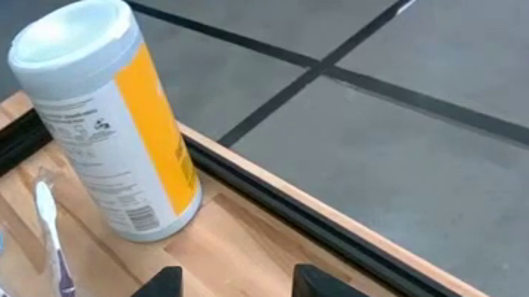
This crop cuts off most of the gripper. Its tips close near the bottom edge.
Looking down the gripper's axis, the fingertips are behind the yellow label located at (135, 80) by 0.29 m.
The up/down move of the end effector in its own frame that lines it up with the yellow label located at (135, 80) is 0.02 m up.
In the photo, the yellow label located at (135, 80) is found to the left of the gripper.
